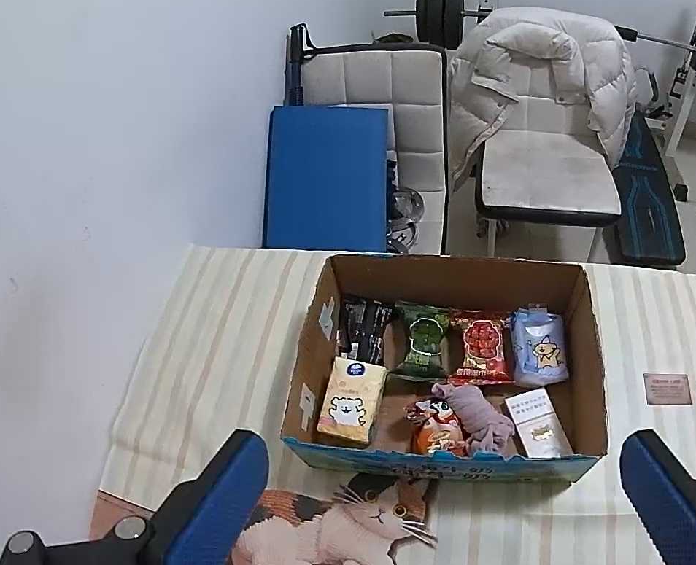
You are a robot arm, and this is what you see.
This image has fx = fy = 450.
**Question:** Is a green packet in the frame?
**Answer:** Yes

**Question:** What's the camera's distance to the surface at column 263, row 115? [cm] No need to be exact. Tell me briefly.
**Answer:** Looks like 101 cm.

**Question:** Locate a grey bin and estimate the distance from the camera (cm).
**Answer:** There isn't a grey bin in this view.

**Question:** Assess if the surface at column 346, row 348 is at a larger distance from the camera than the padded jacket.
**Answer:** No

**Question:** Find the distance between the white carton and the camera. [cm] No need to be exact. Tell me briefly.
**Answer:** Roughly 48 cm from the viewpoint.

